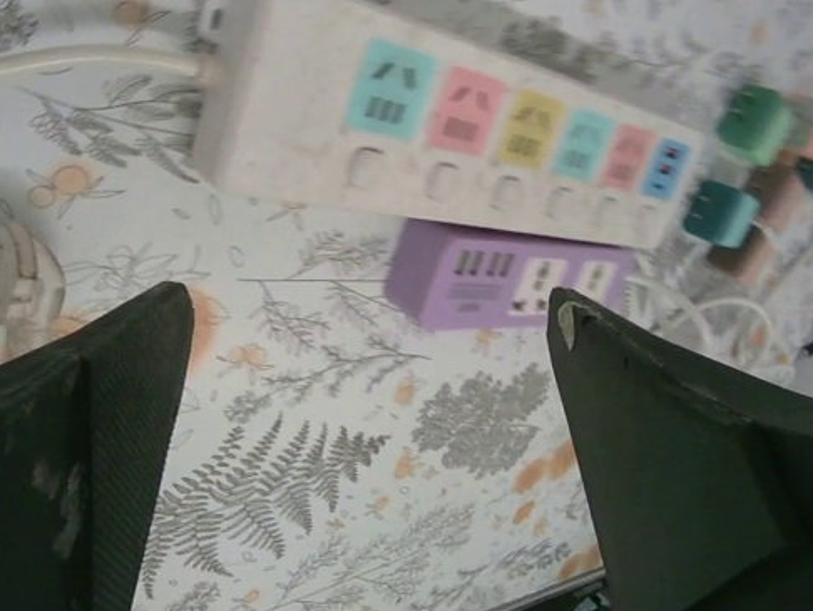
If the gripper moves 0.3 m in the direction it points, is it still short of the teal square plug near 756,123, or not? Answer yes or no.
no
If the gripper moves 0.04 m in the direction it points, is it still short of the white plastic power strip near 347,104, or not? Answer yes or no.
yes
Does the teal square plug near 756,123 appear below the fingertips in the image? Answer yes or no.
no
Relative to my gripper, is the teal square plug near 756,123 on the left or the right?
right
